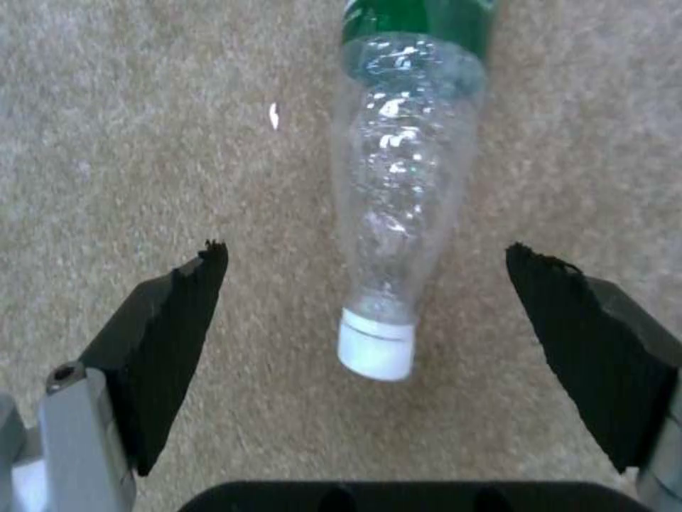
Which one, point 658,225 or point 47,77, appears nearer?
point 658,225

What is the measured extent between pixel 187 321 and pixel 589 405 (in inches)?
4.25

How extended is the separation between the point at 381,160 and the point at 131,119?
14.3cm

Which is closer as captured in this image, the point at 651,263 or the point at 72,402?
the point at 72,402

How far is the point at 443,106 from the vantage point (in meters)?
0.136

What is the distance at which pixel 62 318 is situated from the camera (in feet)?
0.617

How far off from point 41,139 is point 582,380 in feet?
0.868

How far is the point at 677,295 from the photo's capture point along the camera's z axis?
0.520ft

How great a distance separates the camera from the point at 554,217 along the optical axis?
16.6cm

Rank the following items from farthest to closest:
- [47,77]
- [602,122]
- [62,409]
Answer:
[47,77] > [602,122] > [62,409]

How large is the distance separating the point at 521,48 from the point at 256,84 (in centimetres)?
13.5

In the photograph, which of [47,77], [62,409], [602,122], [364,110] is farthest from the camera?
[47,77]

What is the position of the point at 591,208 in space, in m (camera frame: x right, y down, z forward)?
(0.119, -0.017, 0.164)

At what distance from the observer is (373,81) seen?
0.136m

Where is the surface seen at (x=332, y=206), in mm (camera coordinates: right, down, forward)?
(-4, -19, 177)

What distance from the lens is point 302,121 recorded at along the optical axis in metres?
0.181

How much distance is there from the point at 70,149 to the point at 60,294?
0.060 m

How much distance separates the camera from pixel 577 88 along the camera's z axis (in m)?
0.166

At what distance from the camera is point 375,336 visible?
14.2 cm

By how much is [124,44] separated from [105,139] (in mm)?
41

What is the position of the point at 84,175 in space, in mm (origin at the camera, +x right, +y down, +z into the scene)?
(-143, -34, 191)

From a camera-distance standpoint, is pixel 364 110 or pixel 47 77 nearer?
pixel 364 110

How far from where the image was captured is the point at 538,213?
0.166 metres
